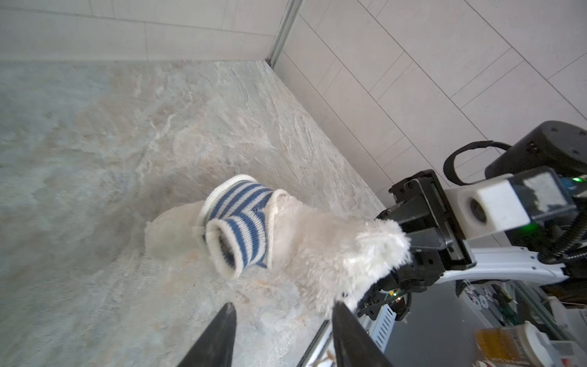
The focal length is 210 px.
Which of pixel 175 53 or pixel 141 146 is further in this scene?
pixel 175 53

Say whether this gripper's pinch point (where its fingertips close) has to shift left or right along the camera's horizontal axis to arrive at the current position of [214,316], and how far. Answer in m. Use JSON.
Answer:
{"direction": "left", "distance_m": 0.112}

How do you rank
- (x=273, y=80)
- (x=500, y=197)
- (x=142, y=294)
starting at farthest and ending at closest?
(x=273, y=80)
(x=142, y=294)
(x=500, y=197)

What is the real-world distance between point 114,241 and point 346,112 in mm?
740

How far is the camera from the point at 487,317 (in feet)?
2.294

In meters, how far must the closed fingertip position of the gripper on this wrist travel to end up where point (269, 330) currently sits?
0.324

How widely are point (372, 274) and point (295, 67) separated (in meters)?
0.821

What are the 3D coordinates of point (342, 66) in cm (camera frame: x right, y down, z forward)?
(20.1, -40.9, 69.6)

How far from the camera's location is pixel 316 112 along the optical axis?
2.691 feet

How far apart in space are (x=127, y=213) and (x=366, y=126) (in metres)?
0.719

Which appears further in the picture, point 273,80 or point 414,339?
point 273,80

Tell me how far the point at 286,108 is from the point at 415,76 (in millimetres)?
393

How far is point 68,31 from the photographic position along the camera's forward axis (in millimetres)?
407

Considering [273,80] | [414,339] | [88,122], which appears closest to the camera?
[88,122]

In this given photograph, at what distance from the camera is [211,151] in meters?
0.484

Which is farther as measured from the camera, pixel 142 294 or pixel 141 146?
pixel 141 146

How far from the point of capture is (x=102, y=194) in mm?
343

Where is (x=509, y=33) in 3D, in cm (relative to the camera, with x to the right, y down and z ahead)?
(50.2, -33.6, 45.5)

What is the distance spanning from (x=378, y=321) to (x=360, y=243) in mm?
426

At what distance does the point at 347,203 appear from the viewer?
63.4 cm

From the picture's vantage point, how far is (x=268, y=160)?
0.560m

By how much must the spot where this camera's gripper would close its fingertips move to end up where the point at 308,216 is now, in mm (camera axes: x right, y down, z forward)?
(26, -31, 113)

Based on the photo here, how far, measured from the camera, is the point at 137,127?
0.427 metres

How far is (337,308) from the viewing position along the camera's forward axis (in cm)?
8.5

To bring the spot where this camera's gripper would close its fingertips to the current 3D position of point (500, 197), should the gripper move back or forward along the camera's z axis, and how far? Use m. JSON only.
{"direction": "forward", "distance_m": 0.053}

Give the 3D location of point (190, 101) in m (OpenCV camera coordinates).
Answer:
(-0.238, -0.224, 0.526)

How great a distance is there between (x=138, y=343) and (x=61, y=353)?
0.078 metres
